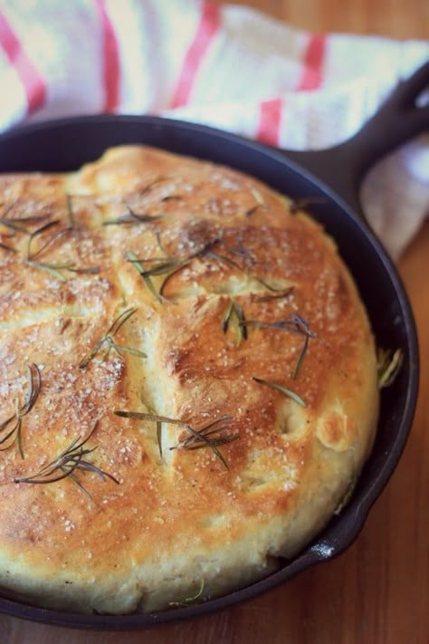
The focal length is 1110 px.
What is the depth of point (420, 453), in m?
0.662
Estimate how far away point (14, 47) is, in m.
0.737
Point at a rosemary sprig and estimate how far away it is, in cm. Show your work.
Position in the image: (194, 436)
Edges: (115, 411), (236, 439)
Size in pixels = √((236 - 115)² + (439 - 411)²) = 124 px
Physical size ≈ 6.3 cm
Distance from the camera = focal length · physical size / size in pixels = 1110 · 6.3 / 124 = 56.4 cm
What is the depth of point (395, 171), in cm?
74.4
